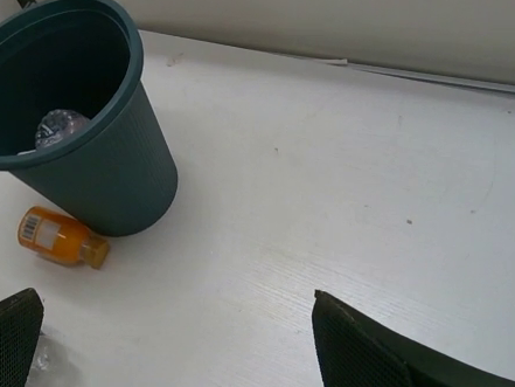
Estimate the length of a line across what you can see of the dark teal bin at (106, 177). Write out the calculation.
True size ≈ 26.4 cm
Edges: (25, 10), (82, 223)
Size in the image = √((82 - 25)² + (223 - 10)²) = 220 px
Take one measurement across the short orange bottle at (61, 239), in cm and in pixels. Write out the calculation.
True size ≈ 12.8 cm
Edges: (20, 221), (105, 259)
Size in the image = √((105 - 20)² + (259 - 221)²) = 93 px
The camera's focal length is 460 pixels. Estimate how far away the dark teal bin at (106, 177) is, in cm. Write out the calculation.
Depth = focal length · true size / size in the image = 460 · 26.4 / 220 = 55.2 cm
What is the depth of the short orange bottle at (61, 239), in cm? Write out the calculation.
Depth = focal length · true size / size in the image = 460 · 12.8 / 93 = 63.3 cm
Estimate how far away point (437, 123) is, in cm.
61.1
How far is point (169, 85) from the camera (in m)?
0.76
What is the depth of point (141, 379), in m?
0.58
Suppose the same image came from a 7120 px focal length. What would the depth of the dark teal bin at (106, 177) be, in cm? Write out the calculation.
Depth = focal length · true size / size in the image = 7120 · 26.4 / 220 = 854.4 cm
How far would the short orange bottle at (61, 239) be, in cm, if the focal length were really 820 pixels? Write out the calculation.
Depth = focal length · true size / size in the image = 820 · 12.8 / 93 = 112.9 cm
